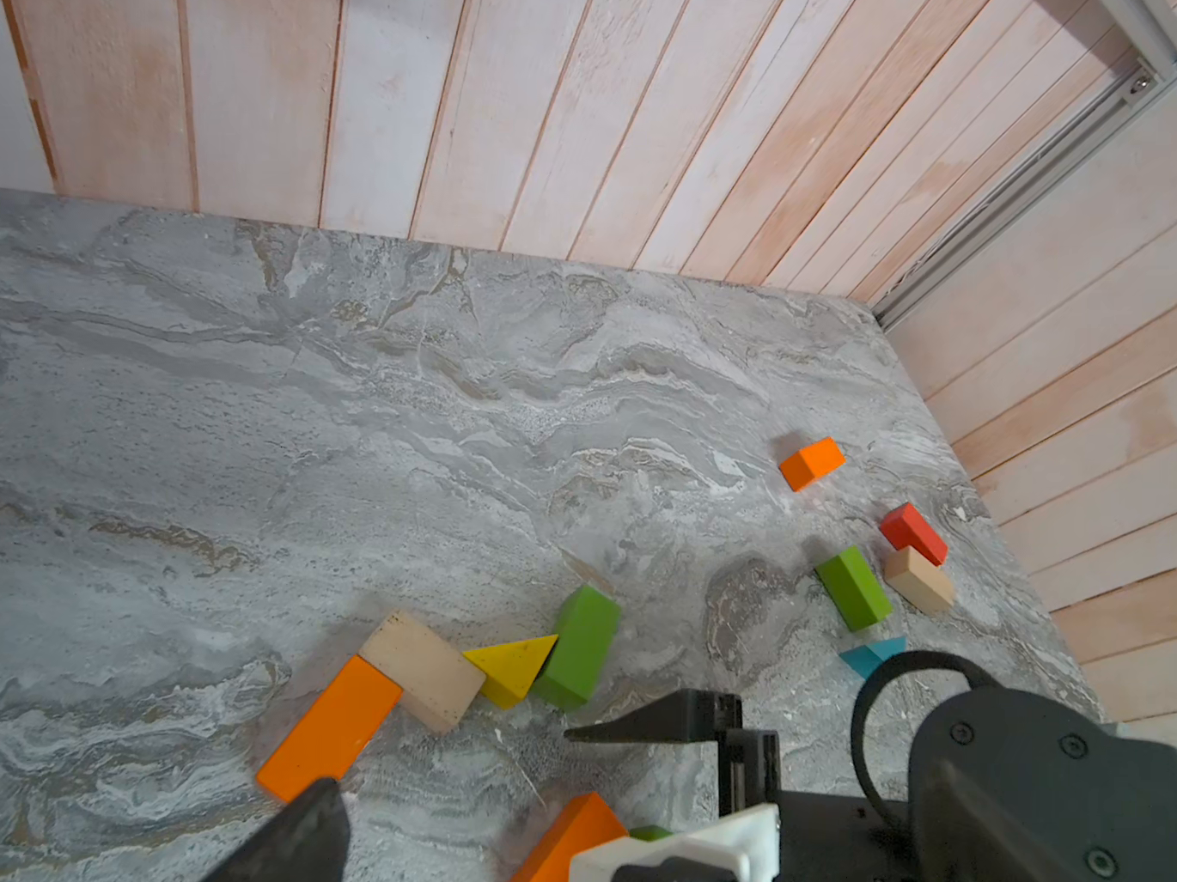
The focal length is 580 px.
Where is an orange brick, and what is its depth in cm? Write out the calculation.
Pixel: (323, 745)
Edges: (304, 715), (357, 757)
Apparent size = sqrt((357 - 304)^2 + (757 - 715)^2) = 68 px
Physical size: about 2.9 cm
Distance from the camera = focal length * physical size / apparent size = 580 * 2.9 / 68 = 24.7 cm
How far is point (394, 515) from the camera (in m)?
0.344
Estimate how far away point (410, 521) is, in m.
0.346
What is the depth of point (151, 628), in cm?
26.5
